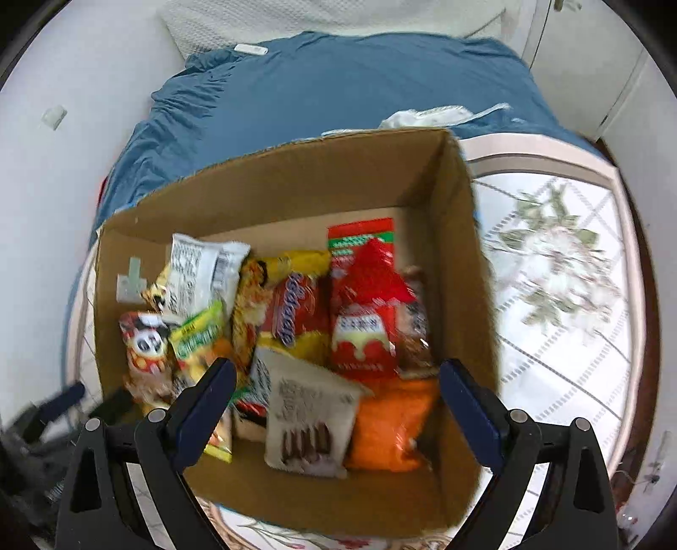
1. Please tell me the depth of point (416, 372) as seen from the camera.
About 19.5 cm.
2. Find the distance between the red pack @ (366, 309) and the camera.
Around 20.1 cm.
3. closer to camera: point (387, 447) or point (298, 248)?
Point (387, 447) is nearer the lens.
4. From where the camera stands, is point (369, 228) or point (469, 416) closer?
point (469, 416)
